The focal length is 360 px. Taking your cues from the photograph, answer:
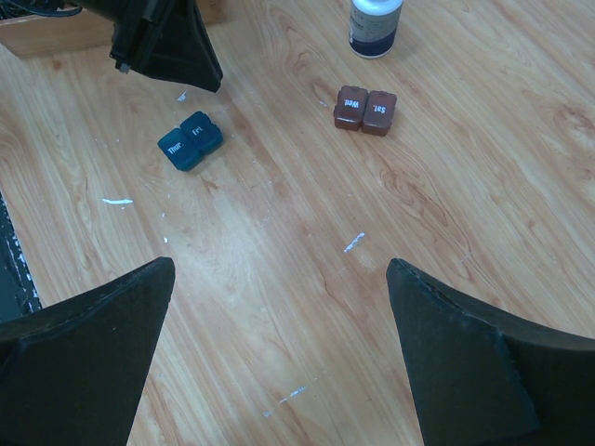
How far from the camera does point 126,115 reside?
409 millimetres

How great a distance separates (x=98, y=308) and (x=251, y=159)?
0.30 metres

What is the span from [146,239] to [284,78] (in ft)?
0.75

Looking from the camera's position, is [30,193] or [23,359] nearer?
[23,359]

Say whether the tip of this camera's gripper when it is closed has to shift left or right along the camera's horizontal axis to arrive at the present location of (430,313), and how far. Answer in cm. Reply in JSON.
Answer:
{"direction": "right", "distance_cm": 4.6}

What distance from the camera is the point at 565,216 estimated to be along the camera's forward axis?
1.101 feet

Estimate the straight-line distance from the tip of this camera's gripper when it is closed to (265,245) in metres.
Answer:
0.20

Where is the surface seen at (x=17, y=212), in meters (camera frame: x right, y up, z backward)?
(-0.299, 0.009, -0.386)

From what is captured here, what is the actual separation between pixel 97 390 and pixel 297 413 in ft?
0.83

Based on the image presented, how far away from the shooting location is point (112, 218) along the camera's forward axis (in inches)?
14.73

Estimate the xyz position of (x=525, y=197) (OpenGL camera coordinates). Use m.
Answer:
(0.222, 0.022, -0.344)

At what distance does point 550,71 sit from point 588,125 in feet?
0.23

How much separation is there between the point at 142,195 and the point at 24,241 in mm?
133

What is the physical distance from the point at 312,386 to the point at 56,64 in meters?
0.47

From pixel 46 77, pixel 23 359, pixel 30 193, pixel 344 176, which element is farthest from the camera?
pixel 46 77

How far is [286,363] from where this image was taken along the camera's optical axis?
320mm

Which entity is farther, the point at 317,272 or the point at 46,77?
the point at 46,77

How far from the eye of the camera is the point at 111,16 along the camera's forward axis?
268mm

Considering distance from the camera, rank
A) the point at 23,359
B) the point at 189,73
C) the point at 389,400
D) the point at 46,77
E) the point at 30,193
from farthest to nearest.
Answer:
the point at 46,77 → the point at 30,193 → the point at 189,73 → the point at 389,400 → the point at 23,359

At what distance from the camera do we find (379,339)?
1.048ft

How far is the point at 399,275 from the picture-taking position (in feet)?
0.44

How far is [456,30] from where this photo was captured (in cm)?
40.4

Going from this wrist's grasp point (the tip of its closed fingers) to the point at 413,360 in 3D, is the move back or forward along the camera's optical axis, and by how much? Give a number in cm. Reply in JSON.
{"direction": "back", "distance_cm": 2.9}

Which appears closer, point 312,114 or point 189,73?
point 189,73

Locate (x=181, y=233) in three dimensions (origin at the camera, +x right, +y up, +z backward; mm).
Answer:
(-114, -13, -363)

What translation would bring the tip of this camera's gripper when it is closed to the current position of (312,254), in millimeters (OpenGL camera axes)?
(24, -12, -197)

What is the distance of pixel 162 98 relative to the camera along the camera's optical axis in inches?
16.21
